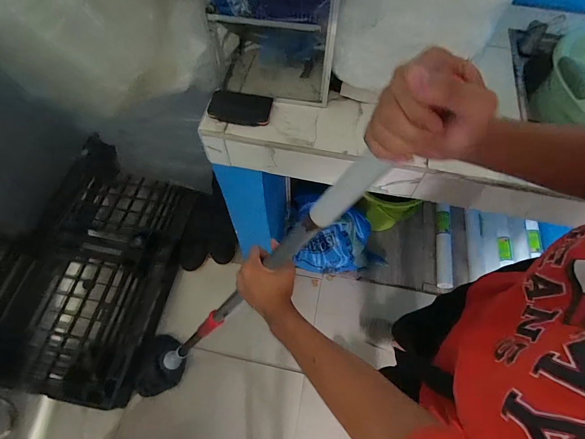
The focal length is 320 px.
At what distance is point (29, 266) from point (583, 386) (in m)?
1.569

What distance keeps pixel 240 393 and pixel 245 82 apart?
1.035 meters

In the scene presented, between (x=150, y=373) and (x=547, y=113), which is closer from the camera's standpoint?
(x=547, y=113)

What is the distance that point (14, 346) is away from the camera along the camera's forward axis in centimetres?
111.6

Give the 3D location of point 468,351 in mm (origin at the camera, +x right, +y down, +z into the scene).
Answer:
(193, 145, 353)

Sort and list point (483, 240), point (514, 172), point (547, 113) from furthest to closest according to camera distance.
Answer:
point (483, 240)
point (547, 113)
point (514, 172)

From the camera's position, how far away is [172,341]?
3.965ft

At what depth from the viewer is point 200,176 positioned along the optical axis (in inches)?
51.77

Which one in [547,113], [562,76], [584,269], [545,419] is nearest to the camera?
[545,419]

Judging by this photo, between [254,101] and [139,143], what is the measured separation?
27.68 inches

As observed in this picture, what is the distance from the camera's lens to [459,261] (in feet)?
4.494

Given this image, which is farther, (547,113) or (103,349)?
(103,349)

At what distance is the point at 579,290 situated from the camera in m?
0.268

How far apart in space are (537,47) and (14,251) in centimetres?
176.1

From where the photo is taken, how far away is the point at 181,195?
1.393 meters

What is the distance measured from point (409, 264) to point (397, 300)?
0.527 feet

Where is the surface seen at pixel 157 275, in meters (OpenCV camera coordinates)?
(-0.542, 0.224, 1.291)

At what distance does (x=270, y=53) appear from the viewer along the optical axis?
687mm

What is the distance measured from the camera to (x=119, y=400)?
1.082 metres

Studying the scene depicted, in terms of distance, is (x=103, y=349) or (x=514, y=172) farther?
(x=103, y=349)

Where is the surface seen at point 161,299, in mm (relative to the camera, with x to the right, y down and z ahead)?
(-522, 318, 1282)

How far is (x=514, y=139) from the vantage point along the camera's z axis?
288mm

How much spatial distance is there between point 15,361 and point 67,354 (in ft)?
0.482
